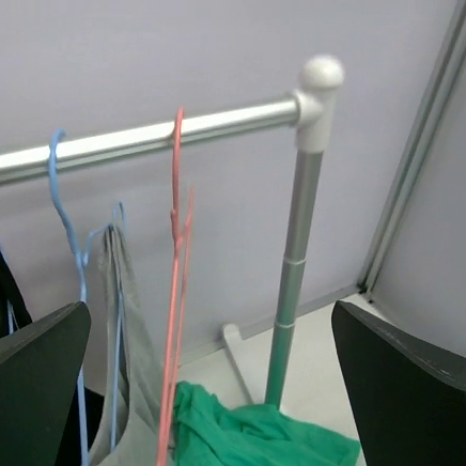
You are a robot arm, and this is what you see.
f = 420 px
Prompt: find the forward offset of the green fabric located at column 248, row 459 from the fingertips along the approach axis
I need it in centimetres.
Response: About 6.0 centimetres.

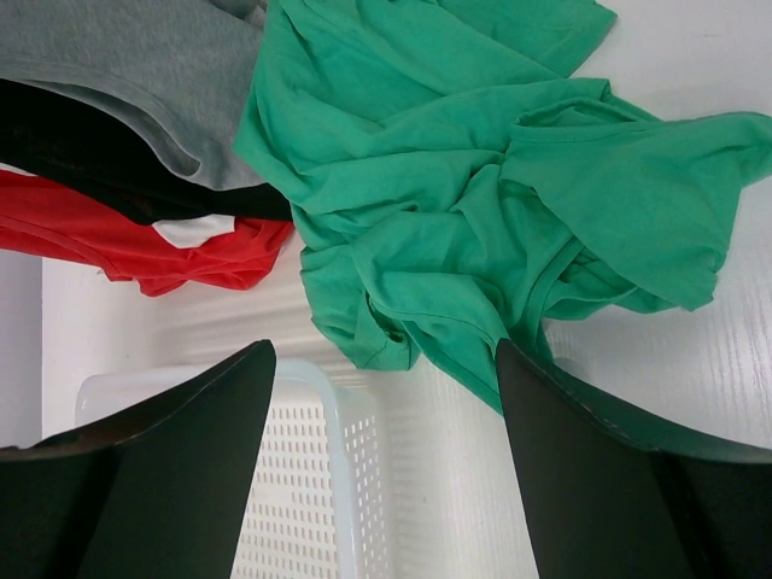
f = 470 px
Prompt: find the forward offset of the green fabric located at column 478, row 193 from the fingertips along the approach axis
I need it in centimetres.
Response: About 16.9 centimetres.

